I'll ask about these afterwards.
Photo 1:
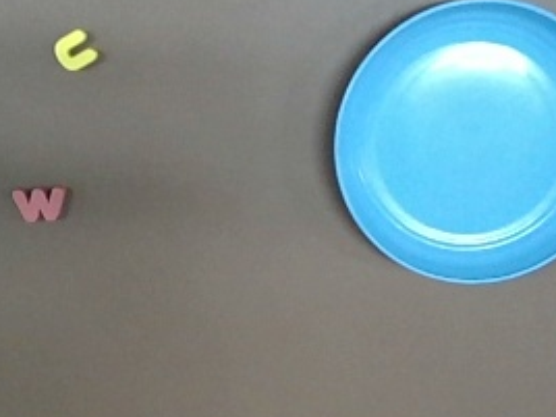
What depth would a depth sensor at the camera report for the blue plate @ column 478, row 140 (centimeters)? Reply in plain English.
55.6 centimeters from the camera.

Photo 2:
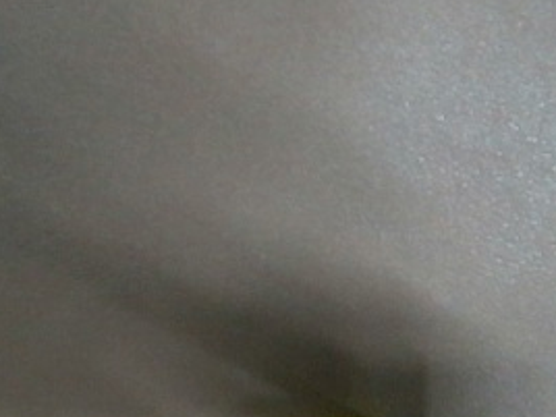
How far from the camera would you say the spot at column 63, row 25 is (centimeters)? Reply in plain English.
Approximately 14.9 centimeters.

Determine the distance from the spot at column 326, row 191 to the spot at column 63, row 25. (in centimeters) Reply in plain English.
Roughly 5.9 centimeters in a straight line.

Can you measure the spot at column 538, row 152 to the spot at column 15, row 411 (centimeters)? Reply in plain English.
The distance is about 11.6 centimeters.

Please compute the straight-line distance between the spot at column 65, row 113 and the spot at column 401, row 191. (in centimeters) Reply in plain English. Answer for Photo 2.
Close to 6.6 centimeters.

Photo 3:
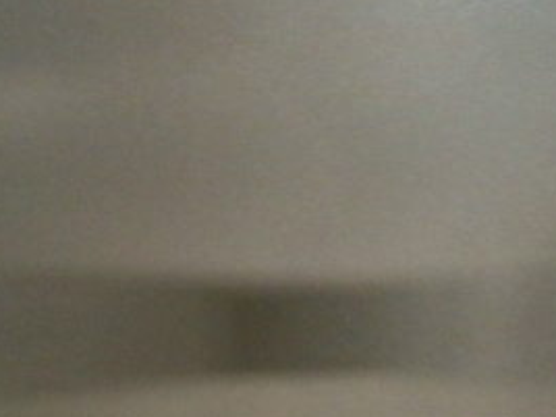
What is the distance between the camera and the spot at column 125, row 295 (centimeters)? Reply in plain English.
Approximately 21.7 centimeters.

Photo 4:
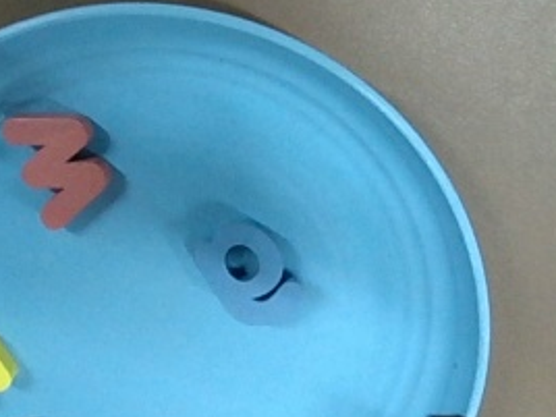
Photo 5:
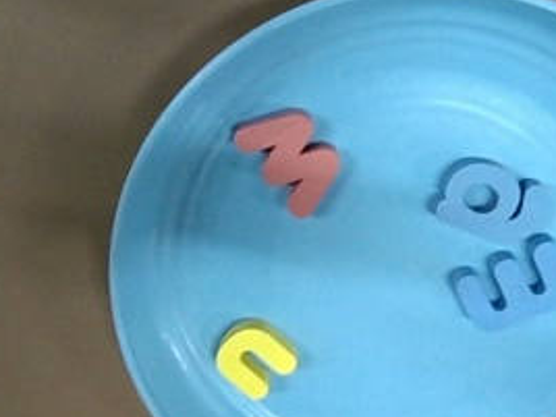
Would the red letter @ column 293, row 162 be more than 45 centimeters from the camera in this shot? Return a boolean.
False

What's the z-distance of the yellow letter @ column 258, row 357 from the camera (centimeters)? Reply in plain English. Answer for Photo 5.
The depth is 28.5 centimeters.

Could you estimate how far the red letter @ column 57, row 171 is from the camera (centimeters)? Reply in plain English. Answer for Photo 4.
It's roughly 23.6 centimeters from the lens.

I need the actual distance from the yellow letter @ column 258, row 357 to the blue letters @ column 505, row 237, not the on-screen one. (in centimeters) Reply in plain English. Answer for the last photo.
The distance is about 9.4 centimeters.

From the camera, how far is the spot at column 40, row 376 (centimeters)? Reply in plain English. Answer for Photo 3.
22.3 centimeters, roughly.

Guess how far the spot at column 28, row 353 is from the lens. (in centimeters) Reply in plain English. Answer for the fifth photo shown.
Maybe 29.8 centimeters.

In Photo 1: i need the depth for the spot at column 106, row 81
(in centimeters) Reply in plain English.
54.8 centimeters, roughly.

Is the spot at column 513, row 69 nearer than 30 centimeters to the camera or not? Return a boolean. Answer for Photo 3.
True

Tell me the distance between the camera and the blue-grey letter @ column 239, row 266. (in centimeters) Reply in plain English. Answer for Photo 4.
The blue-grey letter @ column 239, row 266 sits about 24.9 centimeters away.

